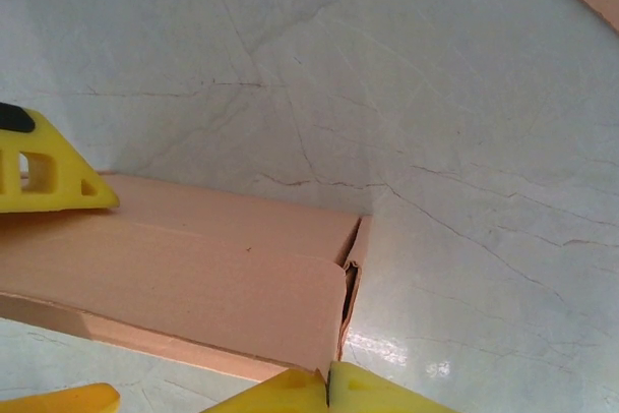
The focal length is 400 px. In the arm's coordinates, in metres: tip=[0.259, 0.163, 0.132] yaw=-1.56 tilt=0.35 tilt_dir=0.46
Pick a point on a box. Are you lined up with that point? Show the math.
Box: at (231, 284)
Going straight down, the gripper lands at: (361, 267)
Error right in the picture ≈ -0.026 m
Error up in the picture ≈ 0.021 m, ignoring height (the point only appears below the landing spot because of the viewpoint)
Picture right, in the arm's axes = (cos(yaw), sin(yaw)) = (cos(-1.56), sin(-1.56)) = (0.011, -1.000)
Picture up, in the arm's axes = (-sin(yaw), cos(yaw)) = (1.000, 0.011)
Move = error right × picture right + error up × picture up = -0.026 × (0.011, -1.000) + 0.021 × (1.000, 0.011) = (0.021, 0.026) m
Target = tip + move = (0.259, 0.163) + (0.021, 0.026) = (0.280, 0.189) m
Length of the move = √(0.021² + 0.026²) = 0.033 m
Lined up (within 0.02 m)? 0.033 ≥ 0.02, so no
